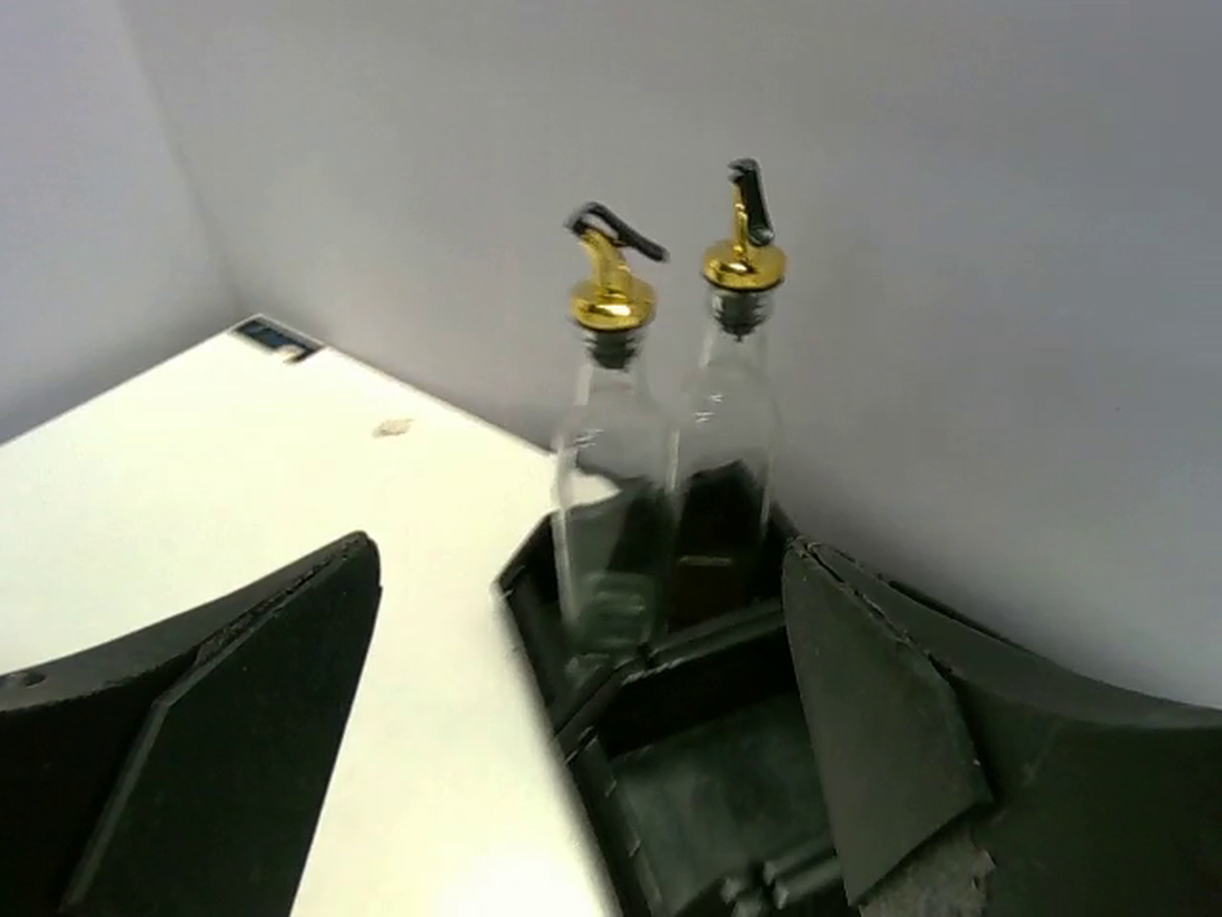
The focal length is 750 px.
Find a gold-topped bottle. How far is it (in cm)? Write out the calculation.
Position in the image: (613, 524)
Edge pixels: (560, 428), (671, 428)
Apparent size = 671 − 560 = 111 px
True size ≈ 5.2 cm
Depth = focal length × true size / apparent size = 750 × 5.2 / 111 = 35.1 cm
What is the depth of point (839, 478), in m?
0.523
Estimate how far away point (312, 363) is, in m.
0.734
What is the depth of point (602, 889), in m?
0.380
